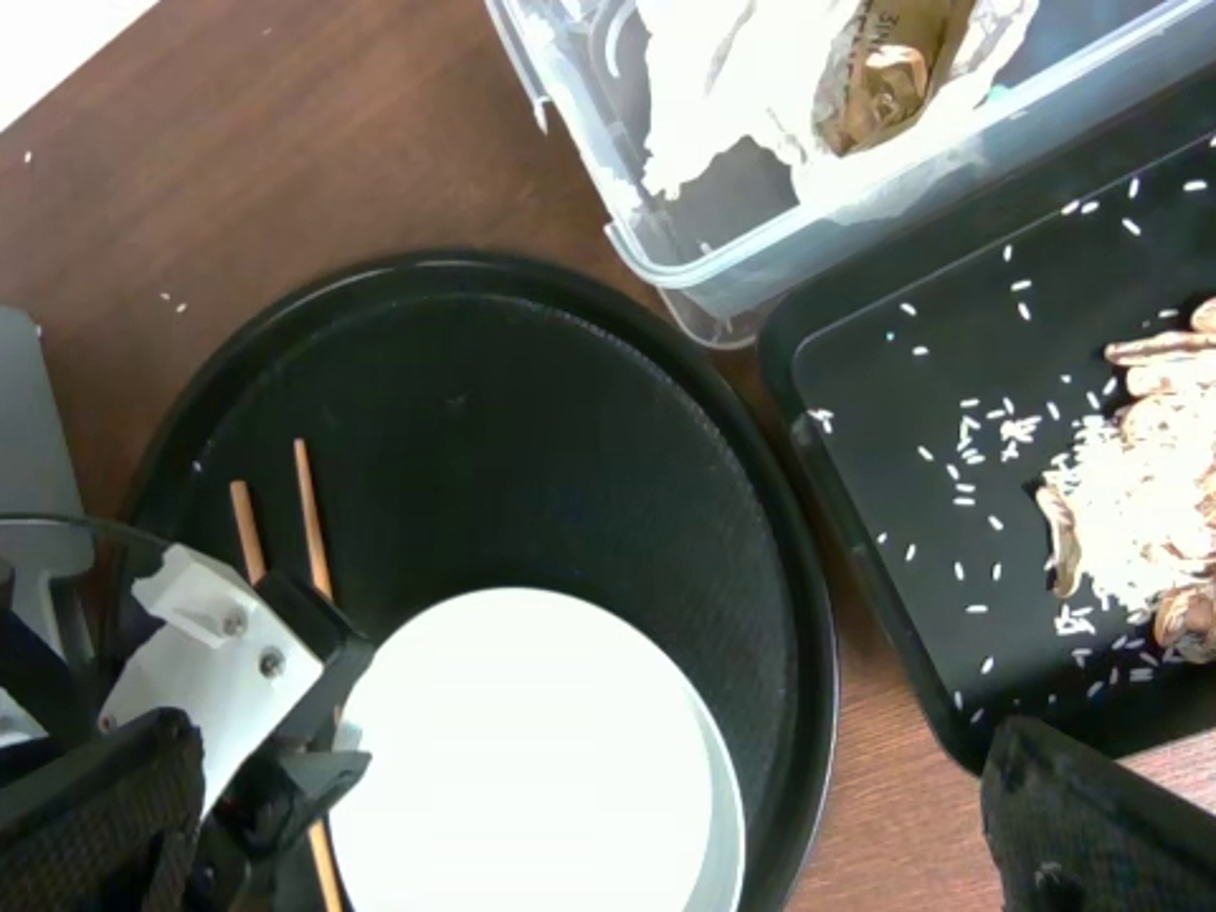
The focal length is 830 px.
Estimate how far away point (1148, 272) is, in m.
0.296
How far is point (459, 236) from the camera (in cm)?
39.4
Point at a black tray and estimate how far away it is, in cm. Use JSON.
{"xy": [540, 454], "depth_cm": 36.9}
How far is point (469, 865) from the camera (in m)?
0.364
